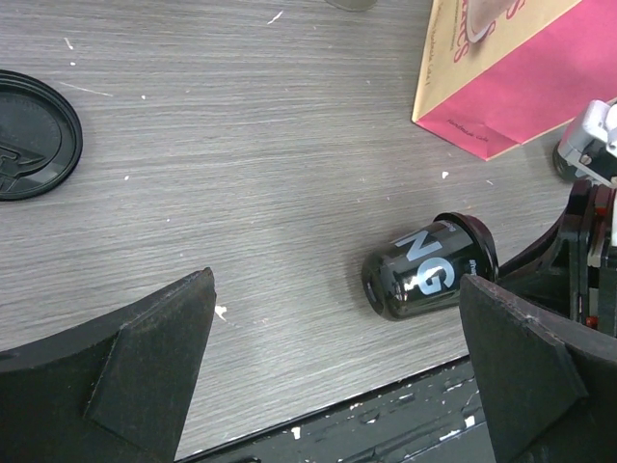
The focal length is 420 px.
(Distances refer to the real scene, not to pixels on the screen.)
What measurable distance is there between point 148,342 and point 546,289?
275 millimetres

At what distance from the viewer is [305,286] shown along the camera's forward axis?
1.218ft

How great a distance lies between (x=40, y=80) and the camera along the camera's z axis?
33.8 centimetres

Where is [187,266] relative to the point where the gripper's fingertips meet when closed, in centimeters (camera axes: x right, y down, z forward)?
(-10.6, 1.0, 19.3)

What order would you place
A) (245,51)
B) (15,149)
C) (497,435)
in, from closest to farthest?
(497,435) → (15,149) → (245,51)

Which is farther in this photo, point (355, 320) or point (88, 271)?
point (355, 320)

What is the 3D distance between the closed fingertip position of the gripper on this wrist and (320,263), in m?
0.23

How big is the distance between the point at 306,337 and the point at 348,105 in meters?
0.24

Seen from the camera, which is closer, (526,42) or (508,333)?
(508,333)

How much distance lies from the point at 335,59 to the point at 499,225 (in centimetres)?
26.1

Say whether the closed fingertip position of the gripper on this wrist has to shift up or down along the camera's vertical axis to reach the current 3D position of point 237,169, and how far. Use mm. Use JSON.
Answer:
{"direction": "up", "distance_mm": 74}

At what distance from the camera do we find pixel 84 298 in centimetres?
31.4

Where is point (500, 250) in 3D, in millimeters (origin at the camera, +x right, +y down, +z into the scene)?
(220, 22, 458)

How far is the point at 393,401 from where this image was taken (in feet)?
1.23

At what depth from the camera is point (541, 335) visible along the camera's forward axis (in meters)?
0.09

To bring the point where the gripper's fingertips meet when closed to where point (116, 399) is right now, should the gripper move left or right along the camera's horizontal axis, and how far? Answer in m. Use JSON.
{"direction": "left", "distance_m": 0.050}

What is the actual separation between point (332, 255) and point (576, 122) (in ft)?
0.73

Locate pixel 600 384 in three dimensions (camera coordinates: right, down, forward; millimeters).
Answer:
(49, 26, 65)

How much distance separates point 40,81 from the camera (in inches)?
12.42

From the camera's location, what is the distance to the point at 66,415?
0.07 meters

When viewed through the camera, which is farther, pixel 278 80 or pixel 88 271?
pixel 278 80

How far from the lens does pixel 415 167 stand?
17.41 inches

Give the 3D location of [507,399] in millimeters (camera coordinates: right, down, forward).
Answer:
(52, 44, 103)

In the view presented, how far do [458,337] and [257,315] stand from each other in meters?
0.21

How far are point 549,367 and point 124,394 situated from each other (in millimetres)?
90

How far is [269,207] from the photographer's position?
0.38m

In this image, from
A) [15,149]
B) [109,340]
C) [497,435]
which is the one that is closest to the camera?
[109,340]
